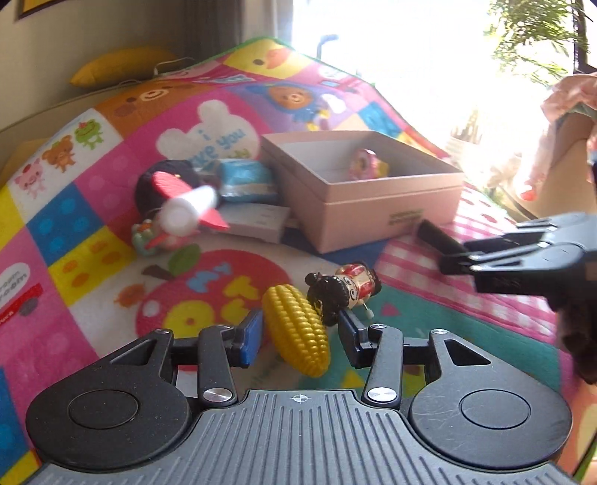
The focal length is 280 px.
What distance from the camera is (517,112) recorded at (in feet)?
3.796

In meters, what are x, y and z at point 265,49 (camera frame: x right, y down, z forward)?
(-0.091, -0.526, 0.609)

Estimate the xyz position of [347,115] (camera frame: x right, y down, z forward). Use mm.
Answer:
(96, -265, 515)

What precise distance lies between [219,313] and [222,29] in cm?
83.3

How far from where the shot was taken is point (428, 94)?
1816 millimetres

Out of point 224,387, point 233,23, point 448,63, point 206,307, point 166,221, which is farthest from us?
point 448,63

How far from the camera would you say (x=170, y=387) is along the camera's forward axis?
60 mm

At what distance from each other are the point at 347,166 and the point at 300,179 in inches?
7.75

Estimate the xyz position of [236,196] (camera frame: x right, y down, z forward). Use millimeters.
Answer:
(-67, -52, 285)

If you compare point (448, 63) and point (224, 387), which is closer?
point (224, 387)

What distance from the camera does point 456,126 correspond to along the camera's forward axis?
148.6 cm

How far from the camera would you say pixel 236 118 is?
411 millimetres

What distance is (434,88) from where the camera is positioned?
5.512ft

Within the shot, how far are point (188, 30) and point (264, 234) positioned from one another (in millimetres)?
1181

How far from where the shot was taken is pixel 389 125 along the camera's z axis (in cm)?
57.7

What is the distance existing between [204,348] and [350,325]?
6.3 cm

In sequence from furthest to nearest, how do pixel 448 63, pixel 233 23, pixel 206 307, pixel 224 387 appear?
pixel 448 63
pixel 233 23
pixel 206 307
pixel 224 387

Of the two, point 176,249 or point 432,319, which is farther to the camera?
point 176,249

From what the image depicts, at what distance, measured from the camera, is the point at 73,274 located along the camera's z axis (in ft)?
0.740

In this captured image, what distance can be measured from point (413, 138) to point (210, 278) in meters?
0.574

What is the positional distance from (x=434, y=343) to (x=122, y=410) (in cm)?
9.5

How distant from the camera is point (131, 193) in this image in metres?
0.328

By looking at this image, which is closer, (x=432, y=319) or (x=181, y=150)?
(x=432, y=319)
